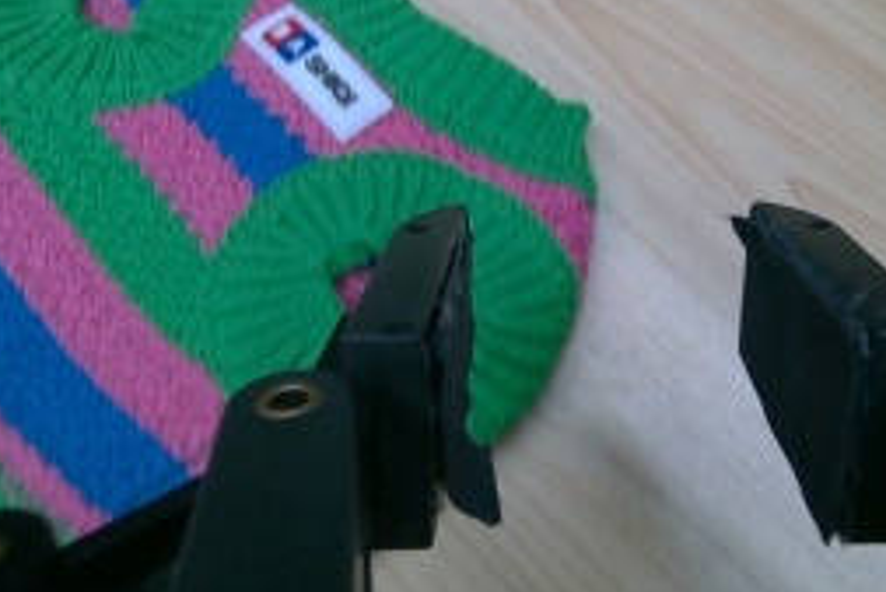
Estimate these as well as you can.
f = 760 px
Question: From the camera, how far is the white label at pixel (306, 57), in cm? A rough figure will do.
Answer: roughly 17 cm

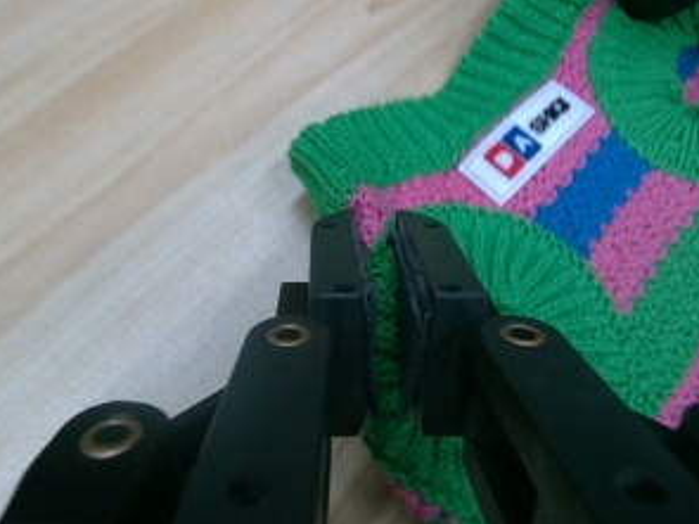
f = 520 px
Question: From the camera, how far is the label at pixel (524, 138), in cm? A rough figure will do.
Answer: roughly 12 cm

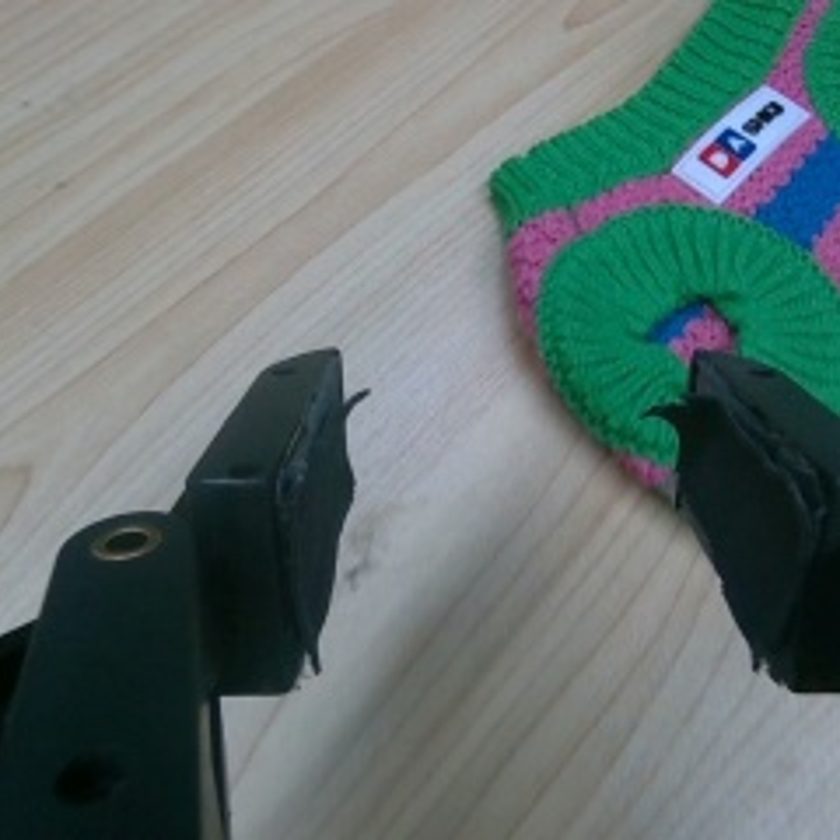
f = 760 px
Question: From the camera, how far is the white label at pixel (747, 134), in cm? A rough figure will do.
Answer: roughly 18 cm

